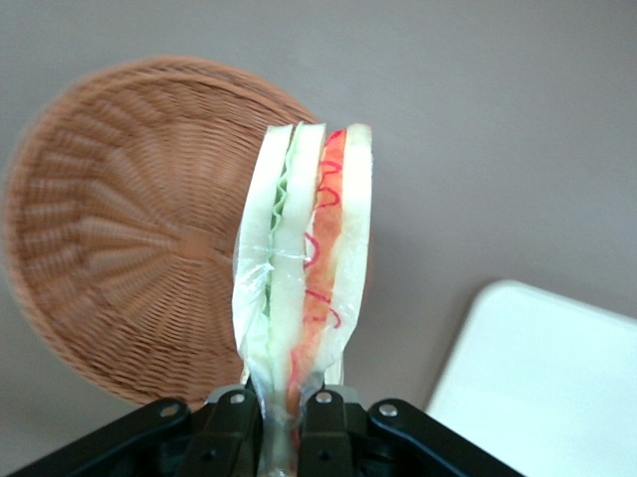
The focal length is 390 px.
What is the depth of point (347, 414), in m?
0.114
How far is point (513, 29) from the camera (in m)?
0.332
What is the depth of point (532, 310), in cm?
38.3
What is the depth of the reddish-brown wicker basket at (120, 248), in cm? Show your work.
True size ≈ 27.7 cm
Opposite edges: (93, 381), (190, 59)
Size in the image = √((190 - 93)² + (381 - 59)²) = 336 px
Distance = focal length × true size / size in the image = 390 × 27.7 / 336 = 32.2 cm
